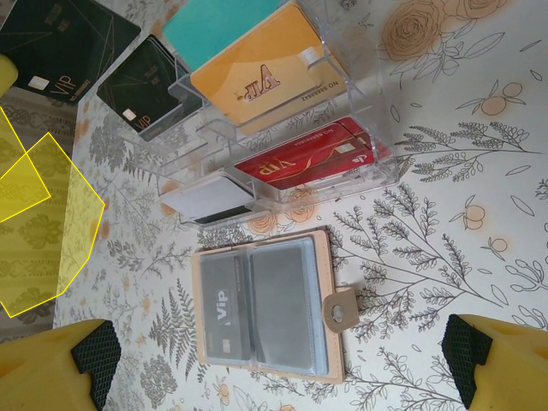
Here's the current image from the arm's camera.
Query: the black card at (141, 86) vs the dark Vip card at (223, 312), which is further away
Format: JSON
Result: {"result": "dark Vip card"}
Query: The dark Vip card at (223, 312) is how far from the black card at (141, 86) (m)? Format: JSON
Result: {"result_m": 0.196}
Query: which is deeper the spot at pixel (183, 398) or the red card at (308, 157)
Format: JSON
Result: {"result": "spot at pixel (183, 398)"}
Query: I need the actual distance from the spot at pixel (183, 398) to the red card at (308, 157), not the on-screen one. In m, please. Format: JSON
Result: {"result_m": 0.277}
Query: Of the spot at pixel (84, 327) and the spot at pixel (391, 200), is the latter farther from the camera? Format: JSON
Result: {"result": true}
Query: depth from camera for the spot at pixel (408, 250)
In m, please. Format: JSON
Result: {"result_m": 0.205}
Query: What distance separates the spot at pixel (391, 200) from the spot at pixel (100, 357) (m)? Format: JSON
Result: {"result_m": 0.182}
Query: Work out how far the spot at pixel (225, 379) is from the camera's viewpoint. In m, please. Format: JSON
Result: {"result_m": 0.298}
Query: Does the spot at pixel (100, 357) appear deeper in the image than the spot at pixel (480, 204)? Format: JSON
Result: {"result": false}
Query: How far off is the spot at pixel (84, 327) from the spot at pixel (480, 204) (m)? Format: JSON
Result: {"result_m": 0.191}
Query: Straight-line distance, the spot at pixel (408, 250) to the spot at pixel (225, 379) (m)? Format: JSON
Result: {"result_m": 0.203}
